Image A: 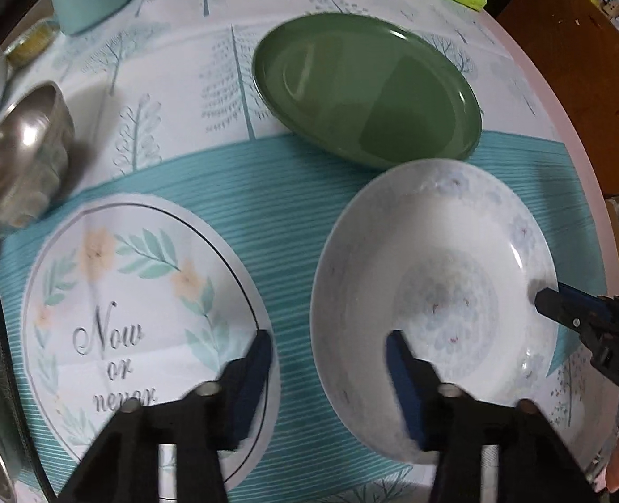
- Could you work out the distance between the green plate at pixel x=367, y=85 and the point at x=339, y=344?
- 17.9cm
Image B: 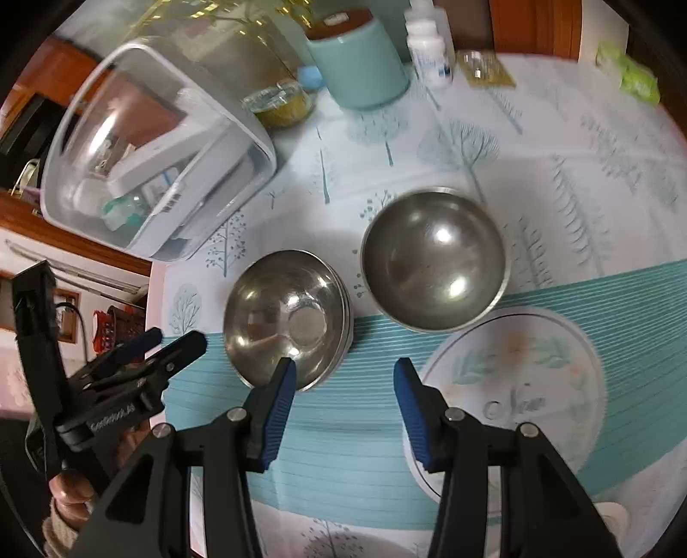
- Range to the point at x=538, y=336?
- 18.1cm
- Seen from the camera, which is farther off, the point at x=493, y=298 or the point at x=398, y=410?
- the point at x=398, y=410
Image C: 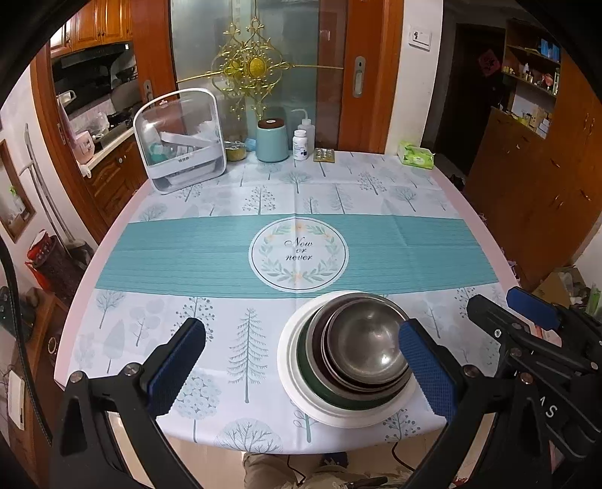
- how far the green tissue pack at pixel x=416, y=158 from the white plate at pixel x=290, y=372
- 82.6cm
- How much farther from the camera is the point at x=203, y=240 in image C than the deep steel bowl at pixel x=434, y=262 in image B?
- 28.7cm
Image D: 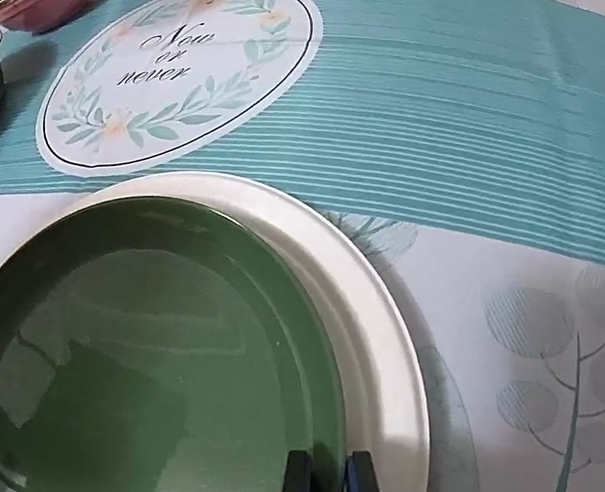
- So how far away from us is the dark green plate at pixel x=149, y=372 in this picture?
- 15.5cm
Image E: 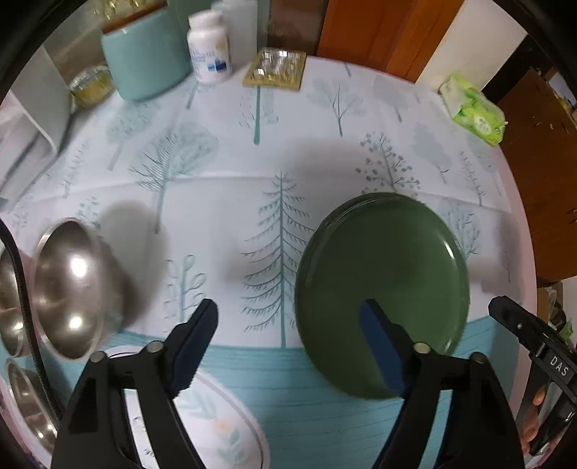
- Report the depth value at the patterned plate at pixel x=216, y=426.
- 13.2cm
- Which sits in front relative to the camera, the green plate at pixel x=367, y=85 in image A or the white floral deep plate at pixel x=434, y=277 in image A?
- the white floral deep plate
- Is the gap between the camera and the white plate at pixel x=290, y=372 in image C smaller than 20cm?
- no
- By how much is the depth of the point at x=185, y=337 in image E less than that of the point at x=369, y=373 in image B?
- 15.9cm
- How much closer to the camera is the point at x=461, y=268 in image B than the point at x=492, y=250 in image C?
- 28.9cm
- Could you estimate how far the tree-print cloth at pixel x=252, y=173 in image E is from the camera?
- 18.9cm
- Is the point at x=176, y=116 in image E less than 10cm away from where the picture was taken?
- no
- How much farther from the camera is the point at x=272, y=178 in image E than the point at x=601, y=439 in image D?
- 6.2cm
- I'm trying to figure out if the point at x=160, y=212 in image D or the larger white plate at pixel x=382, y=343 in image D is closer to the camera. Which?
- the larger white plate at pixel x=382, y=343 in image D
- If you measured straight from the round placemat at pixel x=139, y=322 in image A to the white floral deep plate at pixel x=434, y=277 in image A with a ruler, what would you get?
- 17.0cm
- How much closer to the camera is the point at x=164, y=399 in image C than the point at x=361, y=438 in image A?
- 3.5cm
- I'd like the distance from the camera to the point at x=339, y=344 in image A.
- 12.4cm
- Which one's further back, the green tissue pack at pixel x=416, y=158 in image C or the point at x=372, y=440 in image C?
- the green tissue pack at pixel x=416, y=158 in image C
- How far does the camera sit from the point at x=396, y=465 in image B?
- 20.5cm
